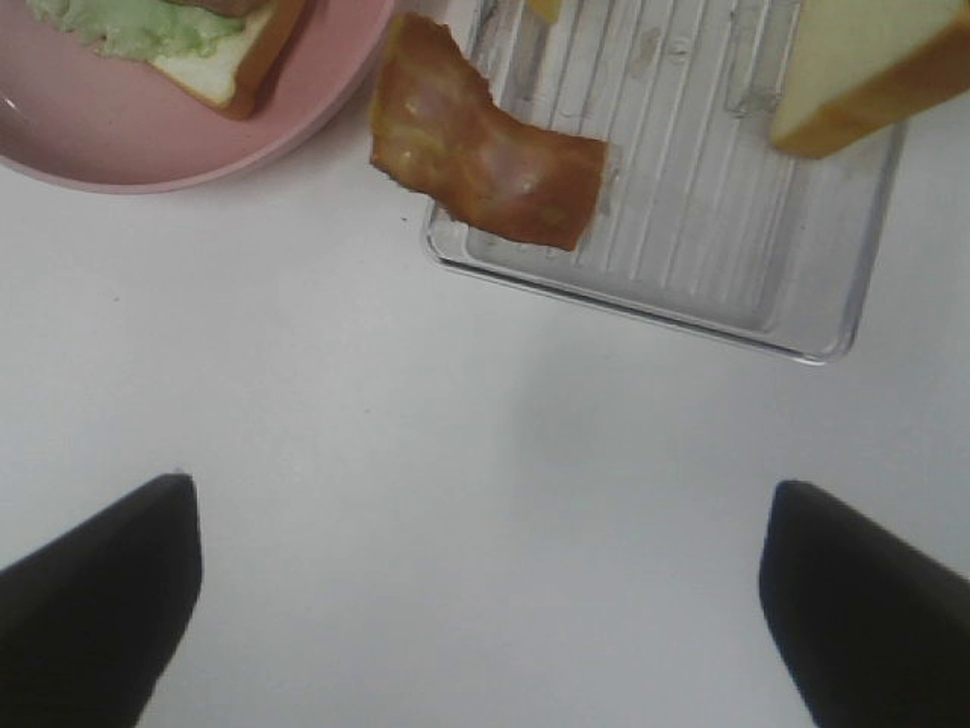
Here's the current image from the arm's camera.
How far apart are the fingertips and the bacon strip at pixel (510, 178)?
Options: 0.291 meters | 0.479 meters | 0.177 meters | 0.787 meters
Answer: 0.177 meters
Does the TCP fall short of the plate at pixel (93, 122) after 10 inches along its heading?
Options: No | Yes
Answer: No
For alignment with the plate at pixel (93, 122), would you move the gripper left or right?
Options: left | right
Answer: left
